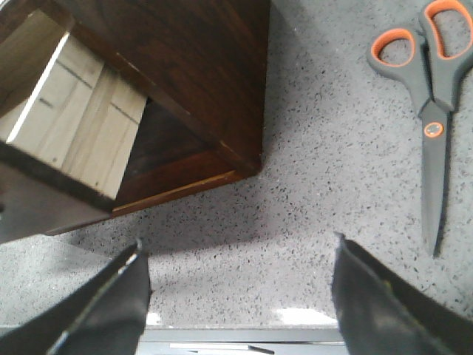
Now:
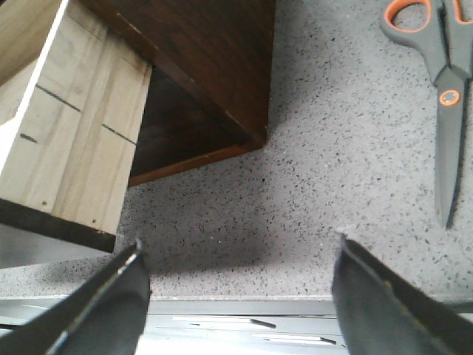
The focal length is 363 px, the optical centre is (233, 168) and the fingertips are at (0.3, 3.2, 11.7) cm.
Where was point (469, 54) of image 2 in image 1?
[451, 89]
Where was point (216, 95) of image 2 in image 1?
[212, 126]
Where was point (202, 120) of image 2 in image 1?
[197, 149]
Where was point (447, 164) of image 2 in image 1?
[433, 194]
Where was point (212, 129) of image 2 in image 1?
[208, 158]
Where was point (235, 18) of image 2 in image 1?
[229, 53]
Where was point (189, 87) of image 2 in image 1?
[185, 119]
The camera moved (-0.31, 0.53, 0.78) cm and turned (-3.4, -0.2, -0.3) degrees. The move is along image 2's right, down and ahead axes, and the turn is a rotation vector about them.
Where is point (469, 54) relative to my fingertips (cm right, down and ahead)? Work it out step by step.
Same point in image 1: (451, 89)
Lens distortion: small
Corrected for the turn = (451, 89) rotated by (3.4, 0.2, 0.3) degrees = (456, 67)
Parallax in x = 456 - 469 = -13 px
Pixels from centre = 456 - 233 = 223 px
Depth = (focal length * move right - pixels from centre * move ahead) / parallax = (363 * (-0.31) - 223 * 0.78) / (-13) = (-112.53 - 173.94) / (-13) = -286.47 / (-13) = 22.0 cm
Right of the camera ~ 14.1 cm
Down from the camera ~ -6.9 cm
Offset = (right, down, depth) - fingertips = (14.1, -6.9, 22.0) - (0.3, 3.2, 11.7) = (13.8, -10.1, 10.3) cm
Between the fingers? no
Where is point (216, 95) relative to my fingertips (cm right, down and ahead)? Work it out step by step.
Same point in image 1: (212, 126)
Lens distortion: small
Corrected for the turn = (212, 126) rotated by (3.4, 0.2, 0.3) degrees = (213, 104)
Parallax in y = 104 - 95 = 9 px, too small to triangulate
Depth by eye ~ 25.8 cm
Right of the camera = (x - centre x) * depth / focal length = (216 - 233) * 25.8 / 363 = -1.2 cm
Down from the camera = (y - centre y) * depth / focal length = (95 - 168) * 25.8 / 363 = -5.2 cm
Offset = (right, down, depth) - fingertips = (-1.2, -5.2, 25.8) - (0.3, 3.2, 11.7) = (-1.5, -8.4, 14.1) cm
Between the fingers? no
